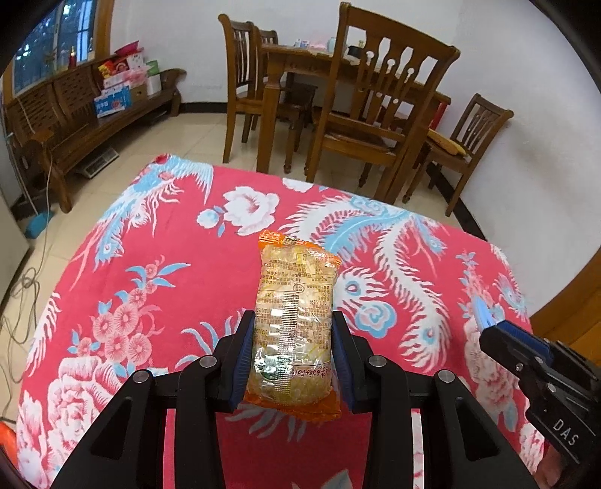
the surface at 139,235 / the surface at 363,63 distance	792 millimeters
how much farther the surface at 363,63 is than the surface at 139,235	349 millimeters
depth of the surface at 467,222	1302 millimeters
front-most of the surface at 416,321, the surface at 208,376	The surface at 208,376
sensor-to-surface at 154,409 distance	55 millimeters
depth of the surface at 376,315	175 millimeters
